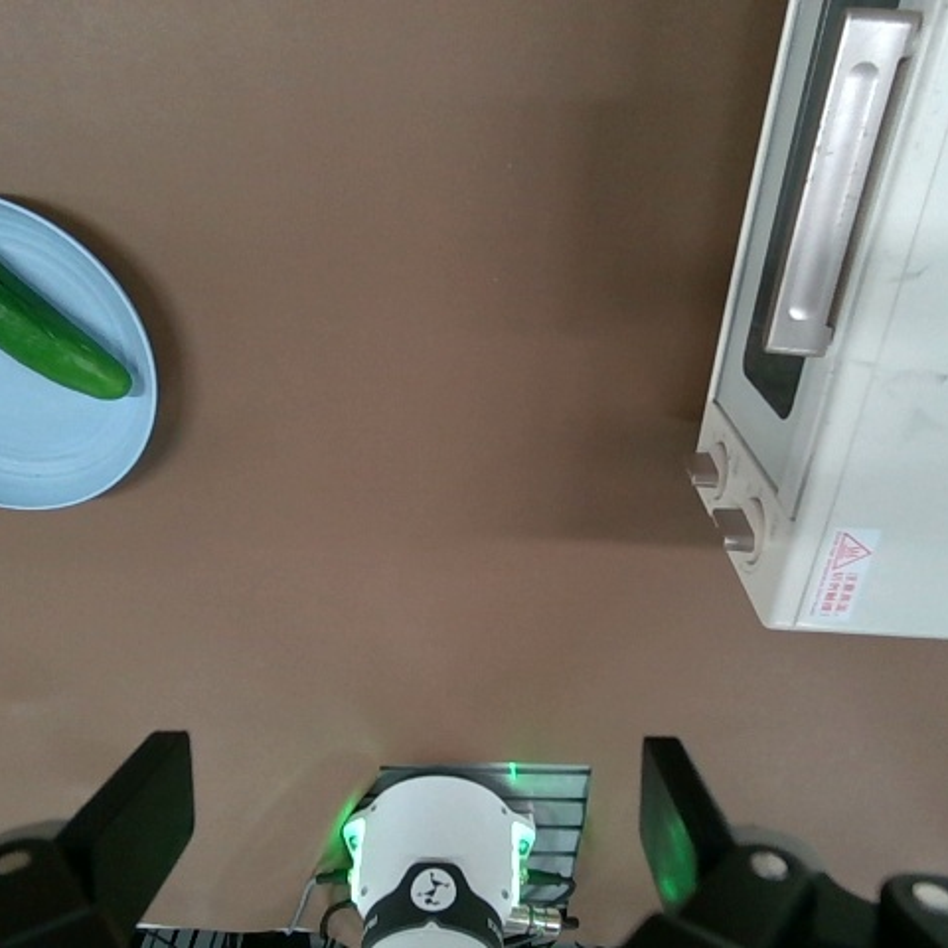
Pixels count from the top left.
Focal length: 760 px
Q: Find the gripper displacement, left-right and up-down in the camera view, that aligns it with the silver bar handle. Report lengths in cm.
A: right by 15.8 centimeters / up by 20.0 centimeters
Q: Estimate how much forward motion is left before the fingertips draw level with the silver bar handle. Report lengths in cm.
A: 15.6 centimeters
